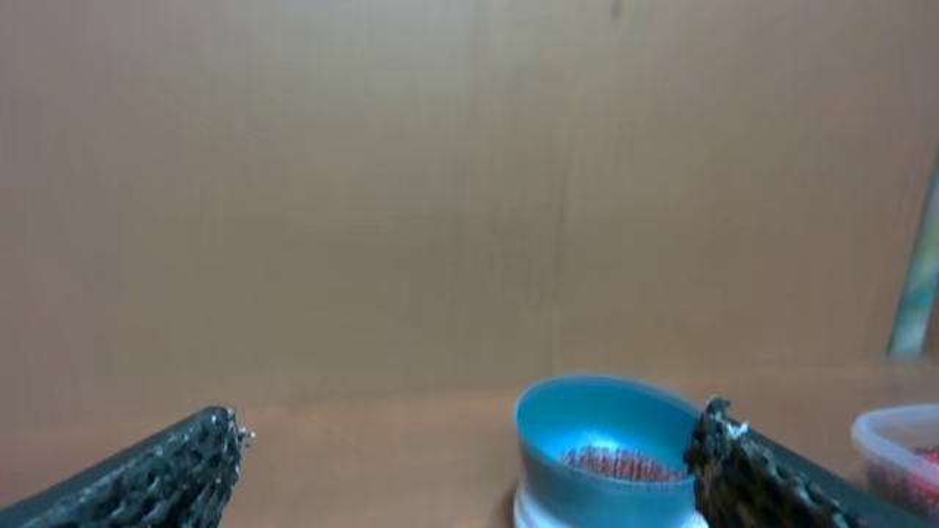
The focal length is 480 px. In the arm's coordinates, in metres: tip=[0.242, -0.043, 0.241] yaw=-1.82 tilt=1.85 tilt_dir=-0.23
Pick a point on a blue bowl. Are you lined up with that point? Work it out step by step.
Blue bowl: at (578, 411)
Spot straight below the gripper: below the picture
Gap right in the picture ≈ 0.113 m
Gap up in the picture ≈ 0.350 m
Picture right, in the arm's axes = (cos(yaw), sin(yaw)) = (cos(-1.82), sin(-1.82)) = (-0.247, -0.969)
Picture up, in the arm's axes = (-sin(yaw), cos(yaw)) = (0.969, -0.247)
Move = gap right × picture right + gap up × picture up = 0.113 × (-0.247, -0.969) + 0.350 × (0.969, -0.247) = (0.311, -0.196) m
Goal = tip + move = (0.242, -0.043) + (0.311, -0.196) = (0.553, -0.239) m
Distance to move = √(0.311² + (-0.196)²) = 0.368 m
Lined up (within 0.02 m)? 0.368 ≥ 0.02, so no
